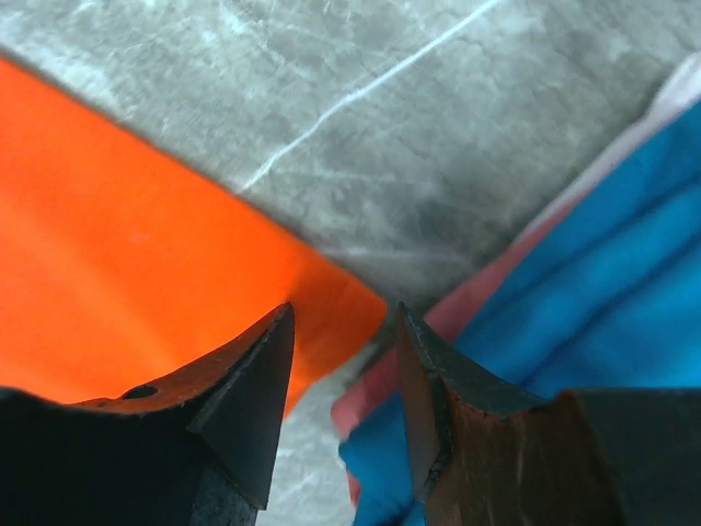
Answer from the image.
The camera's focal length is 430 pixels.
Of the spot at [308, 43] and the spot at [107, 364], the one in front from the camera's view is the spot at [308, 43].
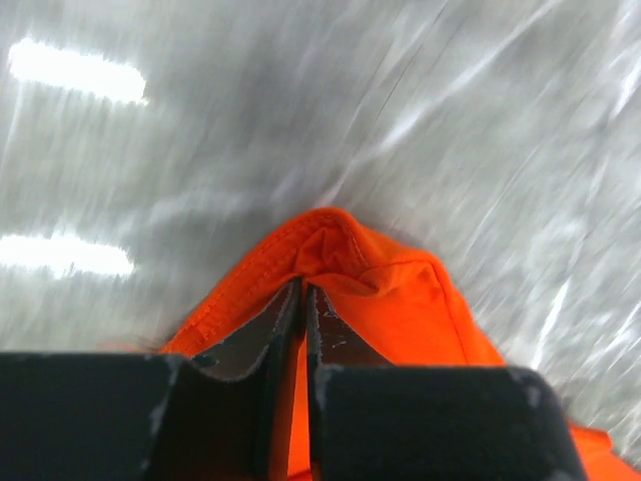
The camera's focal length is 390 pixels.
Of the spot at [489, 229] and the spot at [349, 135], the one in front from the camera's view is the spot at [349, 135].
